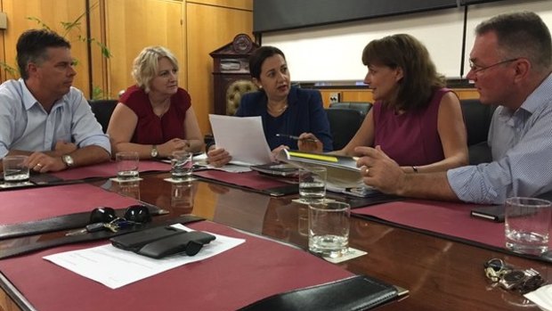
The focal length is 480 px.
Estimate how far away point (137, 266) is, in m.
0.84
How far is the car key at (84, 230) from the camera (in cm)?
103.8
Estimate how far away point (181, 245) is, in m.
0.86
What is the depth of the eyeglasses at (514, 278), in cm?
76.4
